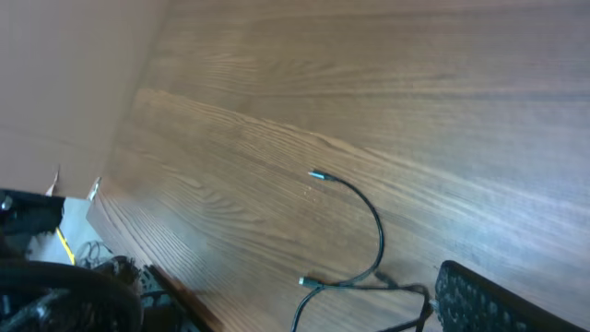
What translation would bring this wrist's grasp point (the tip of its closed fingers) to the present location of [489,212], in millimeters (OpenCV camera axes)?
(214, 17, 226)

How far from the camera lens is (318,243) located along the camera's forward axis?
42.8 centimetres

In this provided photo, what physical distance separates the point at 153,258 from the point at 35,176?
439 mm

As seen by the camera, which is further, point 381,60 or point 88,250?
point 88,250

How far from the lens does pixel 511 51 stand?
348mm

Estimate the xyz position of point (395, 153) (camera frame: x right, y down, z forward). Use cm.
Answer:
(13.7, -1.4, 39.7)

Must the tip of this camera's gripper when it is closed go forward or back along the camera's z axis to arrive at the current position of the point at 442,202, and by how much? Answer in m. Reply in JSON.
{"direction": "forward", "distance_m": 0.255}

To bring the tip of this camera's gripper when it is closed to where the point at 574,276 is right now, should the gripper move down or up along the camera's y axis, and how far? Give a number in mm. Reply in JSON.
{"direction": "down", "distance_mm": 68}

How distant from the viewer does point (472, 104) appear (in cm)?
35.8

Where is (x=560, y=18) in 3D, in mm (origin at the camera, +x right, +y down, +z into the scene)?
(297, -161, 329)

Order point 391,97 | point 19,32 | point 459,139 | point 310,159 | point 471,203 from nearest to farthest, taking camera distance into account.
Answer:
point 471,203 → point 459,139 → point 391,97 → point 310,159 → point 19,32

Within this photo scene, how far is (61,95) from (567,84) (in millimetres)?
1010

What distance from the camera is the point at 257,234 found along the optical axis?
49.5 cm

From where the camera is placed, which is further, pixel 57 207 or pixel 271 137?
pixel 57 207

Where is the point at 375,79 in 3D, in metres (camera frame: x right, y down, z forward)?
(0.123, -0.125, 0.442)

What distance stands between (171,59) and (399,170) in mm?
708

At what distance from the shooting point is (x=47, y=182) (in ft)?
2.638

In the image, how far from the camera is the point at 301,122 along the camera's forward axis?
0.502 m

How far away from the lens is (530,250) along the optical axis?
29.4cm

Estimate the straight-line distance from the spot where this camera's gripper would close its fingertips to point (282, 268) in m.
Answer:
0.378

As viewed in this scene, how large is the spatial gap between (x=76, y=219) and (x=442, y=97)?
3556mm

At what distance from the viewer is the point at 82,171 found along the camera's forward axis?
859mm

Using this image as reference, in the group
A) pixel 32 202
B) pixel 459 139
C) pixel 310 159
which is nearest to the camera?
pixel 459 139

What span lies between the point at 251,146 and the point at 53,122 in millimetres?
599

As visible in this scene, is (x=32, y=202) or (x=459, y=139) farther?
(x=32, y=202)

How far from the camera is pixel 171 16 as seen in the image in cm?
89.8

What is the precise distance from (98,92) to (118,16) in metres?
0.219
